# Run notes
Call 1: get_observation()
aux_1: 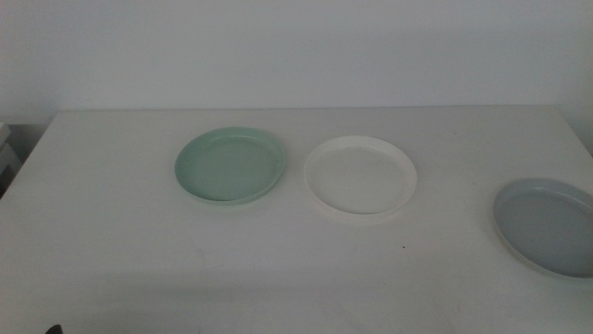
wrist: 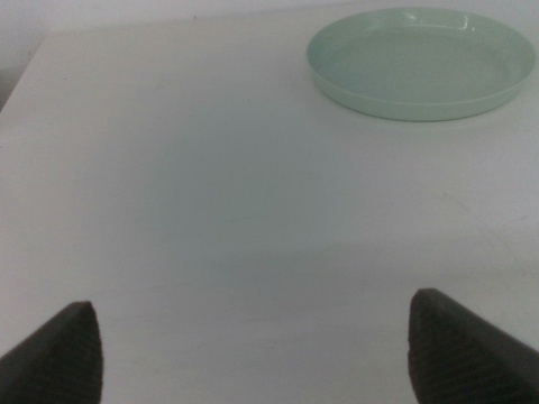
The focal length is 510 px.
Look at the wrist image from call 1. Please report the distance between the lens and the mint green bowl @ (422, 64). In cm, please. 45.0 cm.
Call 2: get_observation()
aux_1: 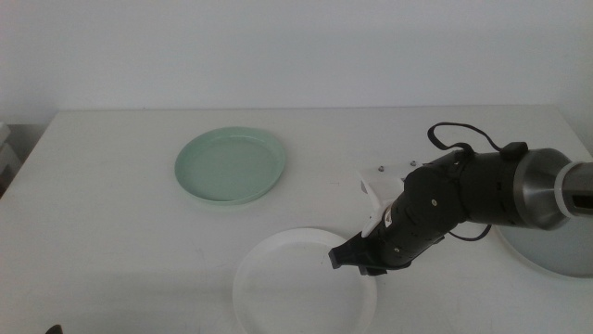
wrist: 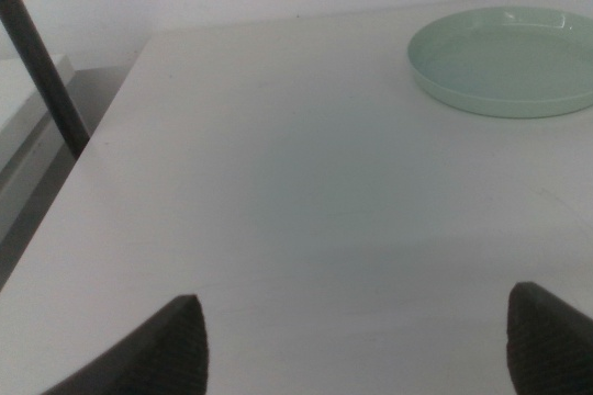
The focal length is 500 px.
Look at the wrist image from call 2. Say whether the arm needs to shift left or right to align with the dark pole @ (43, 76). Left.
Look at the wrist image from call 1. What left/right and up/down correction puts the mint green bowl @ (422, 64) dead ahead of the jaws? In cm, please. Right by 15.6 cm, then up by 1.7 cm.
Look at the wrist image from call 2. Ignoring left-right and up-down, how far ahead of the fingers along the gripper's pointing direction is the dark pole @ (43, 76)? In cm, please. 29.4 cm.
